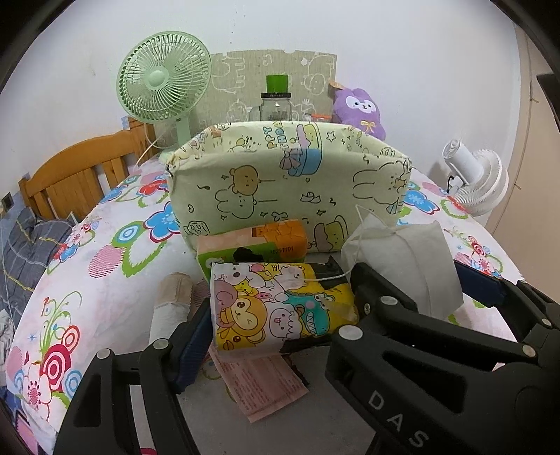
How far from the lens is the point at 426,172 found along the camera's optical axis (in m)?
0.686

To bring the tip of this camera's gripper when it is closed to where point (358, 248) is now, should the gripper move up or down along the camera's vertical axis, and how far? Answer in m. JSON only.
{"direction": "up", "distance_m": 0.033}

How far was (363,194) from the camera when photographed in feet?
0.515

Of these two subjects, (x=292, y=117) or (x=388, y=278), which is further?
(x=292, y=117)

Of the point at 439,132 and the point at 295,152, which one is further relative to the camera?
the point at 439,132

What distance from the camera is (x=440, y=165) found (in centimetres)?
66.4

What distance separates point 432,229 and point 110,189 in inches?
35.34

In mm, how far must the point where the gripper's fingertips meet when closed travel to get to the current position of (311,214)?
72

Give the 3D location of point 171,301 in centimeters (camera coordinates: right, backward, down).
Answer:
(-8.1, -13.8, 4.1)

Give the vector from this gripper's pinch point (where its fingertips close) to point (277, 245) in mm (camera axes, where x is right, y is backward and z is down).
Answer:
(-3, -4, -34)

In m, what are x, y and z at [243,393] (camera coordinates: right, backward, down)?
(-0.022, -0.100, 0.084)

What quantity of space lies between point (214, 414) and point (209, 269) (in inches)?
3.69

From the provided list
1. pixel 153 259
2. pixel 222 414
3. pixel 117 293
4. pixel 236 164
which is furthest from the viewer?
pixel 153 259

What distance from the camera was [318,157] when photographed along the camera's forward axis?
13.4cm

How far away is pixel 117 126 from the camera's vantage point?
0.468m

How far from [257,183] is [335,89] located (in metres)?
0.552

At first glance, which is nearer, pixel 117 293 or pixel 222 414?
pixel 222 414

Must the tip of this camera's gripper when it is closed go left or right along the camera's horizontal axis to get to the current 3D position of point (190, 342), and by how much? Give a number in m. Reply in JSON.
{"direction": "left", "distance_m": 0.036}

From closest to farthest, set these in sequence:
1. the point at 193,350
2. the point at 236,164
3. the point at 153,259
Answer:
1. the point at 193,350
2. the point at 236,164
3. the point at 153,259

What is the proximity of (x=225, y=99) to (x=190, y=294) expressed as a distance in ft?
1.898

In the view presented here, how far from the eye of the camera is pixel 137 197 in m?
0.305

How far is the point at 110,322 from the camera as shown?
13.3 centimetres

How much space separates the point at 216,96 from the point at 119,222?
46.3 cm

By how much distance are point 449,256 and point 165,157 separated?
22.00 inches

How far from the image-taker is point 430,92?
476 millimetres

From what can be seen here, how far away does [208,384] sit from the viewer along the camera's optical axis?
0.109 m

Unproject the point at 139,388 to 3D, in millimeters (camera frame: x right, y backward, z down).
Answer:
(-97, -98, 98)
